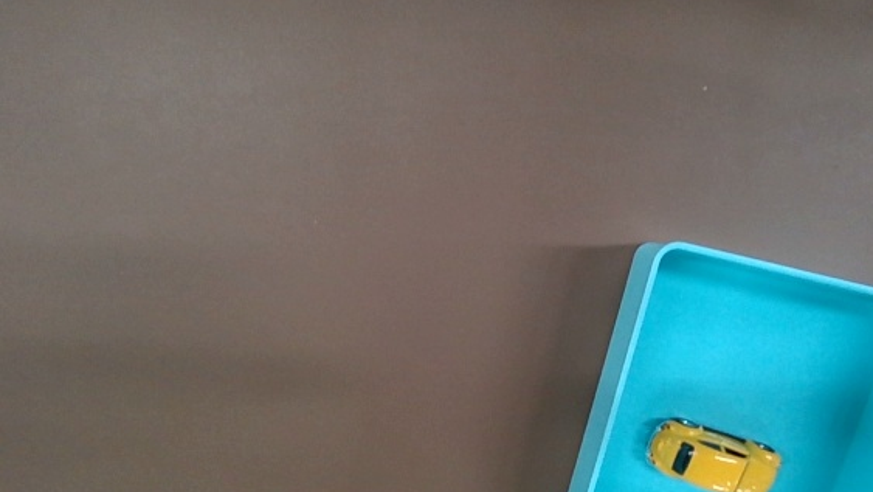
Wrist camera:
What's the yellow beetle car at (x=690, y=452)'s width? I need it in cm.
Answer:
4.7 cm
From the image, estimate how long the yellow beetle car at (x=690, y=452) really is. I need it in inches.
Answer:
4.0 in
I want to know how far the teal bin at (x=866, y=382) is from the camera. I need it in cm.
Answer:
48.5 cm
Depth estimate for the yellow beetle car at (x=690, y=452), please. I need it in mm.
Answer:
469 mm
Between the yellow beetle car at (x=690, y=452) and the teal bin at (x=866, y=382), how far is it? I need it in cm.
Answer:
15.8 cm
